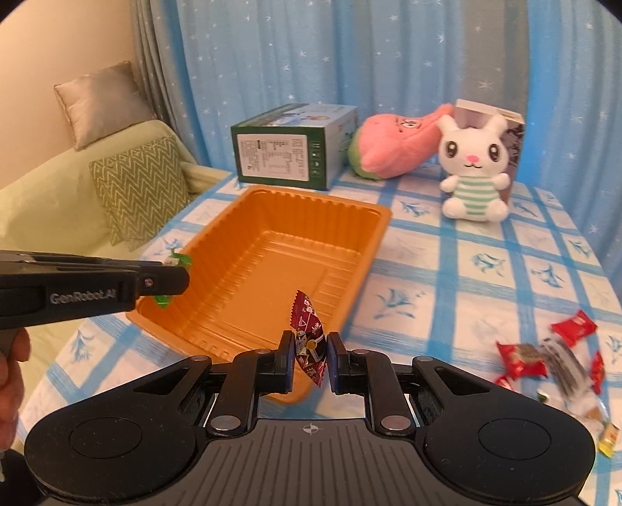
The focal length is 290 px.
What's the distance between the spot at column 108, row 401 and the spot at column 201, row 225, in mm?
approx. 463 mm

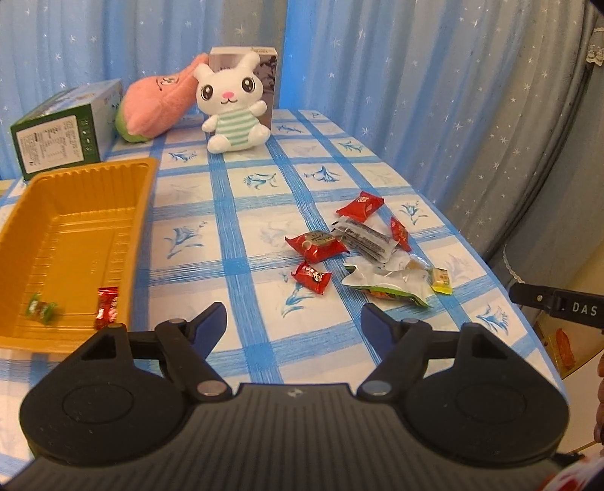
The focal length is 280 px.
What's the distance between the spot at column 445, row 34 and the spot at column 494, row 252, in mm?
approx. 1034 mm

